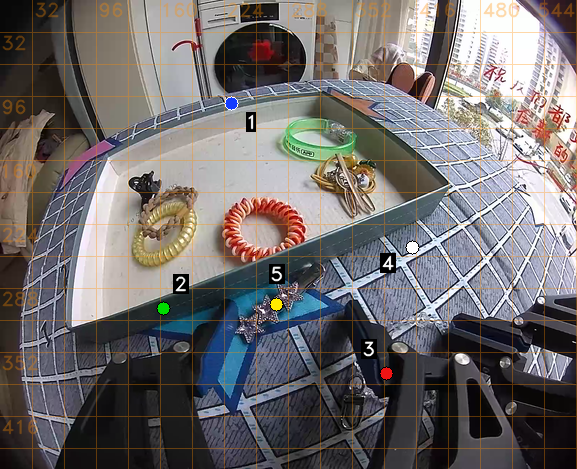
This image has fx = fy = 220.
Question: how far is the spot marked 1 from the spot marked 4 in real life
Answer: 34.2 cm.

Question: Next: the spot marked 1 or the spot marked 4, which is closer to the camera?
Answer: The spot marked 4.

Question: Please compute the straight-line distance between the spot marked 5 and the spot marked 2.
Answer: 6.1 cm.

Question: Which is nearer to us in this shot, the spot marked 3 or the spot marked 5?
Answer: The spot marked 3.

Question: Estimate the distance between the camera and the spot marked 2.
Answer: 9.7 cm.

